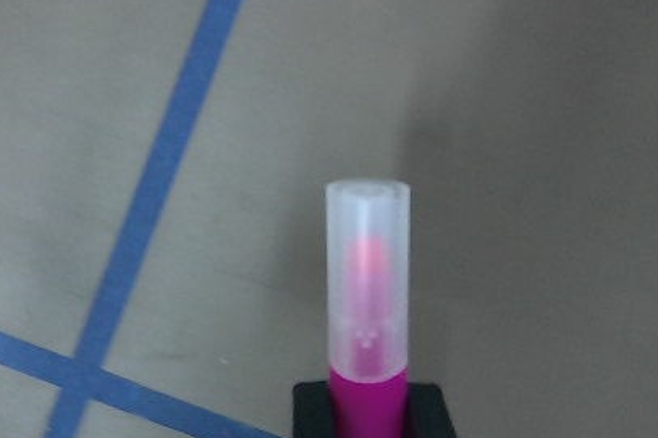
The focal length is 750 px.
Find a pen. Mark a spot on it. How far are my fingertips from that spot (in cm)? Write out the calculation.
Where the fingertips would meet: at (366, 430), depth ≈ 16.0 cm
Pen: at (366, 210), depth ≈ 14.6 cm
Forward = object depth − fingertip depth = 14.6 − 16.0 = -1.4 cm
Right of the fingertips ≈ -0.1 cm
Down from the fingertips ≈ -4.8 cm
Distance = √(forward² + right² + down²) = √((-1.4)² + (-0.1)² + (-4.8)²) = 5.0 cm
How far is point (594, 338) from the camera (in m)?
0.24
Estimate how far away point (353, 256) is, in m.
0.15
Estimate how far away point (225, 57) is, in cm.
22.9
